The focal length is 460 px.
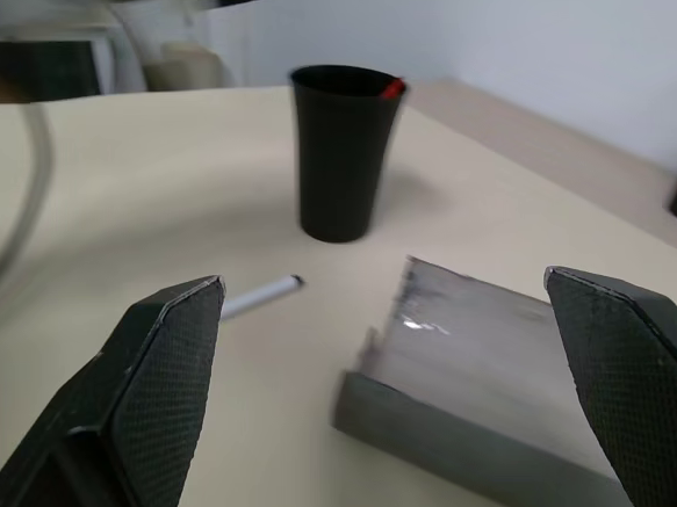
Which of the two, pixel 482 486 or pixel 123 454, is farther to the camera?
pixel 482 486

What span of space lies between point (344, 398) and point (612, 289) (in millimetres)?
148

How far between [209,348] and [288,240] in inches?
10.09

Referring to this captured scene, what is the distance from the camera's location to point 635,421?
69 millimetres

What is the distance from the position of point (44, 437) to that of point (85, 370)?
1.0cm

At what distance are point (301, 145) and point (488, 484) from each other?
0.23 metres

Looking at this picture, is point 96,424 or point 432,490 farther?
point 432,490

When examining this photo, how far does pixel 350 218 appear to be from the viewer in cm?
34.0

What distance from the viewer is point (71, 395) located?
2.31 inches

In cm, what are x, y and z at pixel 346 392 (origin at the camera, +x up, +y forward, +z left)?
(-6.3, 20.6, -0.4)

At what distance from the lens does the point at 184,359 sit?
7.7 centimetres

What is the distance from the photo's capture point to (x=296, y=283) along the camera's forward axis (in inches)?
11.71

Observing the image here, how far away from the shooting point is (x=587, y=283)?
86 mm

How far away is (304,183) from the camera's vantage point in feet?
1.08

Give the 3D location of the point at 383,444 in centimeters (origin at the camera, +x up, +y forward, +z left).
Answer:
(-8.6, 20.3, -2.0)

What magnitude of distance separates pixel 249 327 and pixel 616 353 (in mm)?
215

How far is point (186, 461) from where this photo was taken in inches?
3.01

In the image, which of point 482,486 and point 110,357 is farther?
point 482,486

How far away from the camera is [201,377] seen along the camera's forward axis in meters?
0.09

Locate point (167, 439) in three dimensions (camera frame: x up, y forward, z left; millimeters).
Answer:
(-28, 69, 26)

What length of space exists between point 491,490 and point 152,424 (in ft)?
0.56
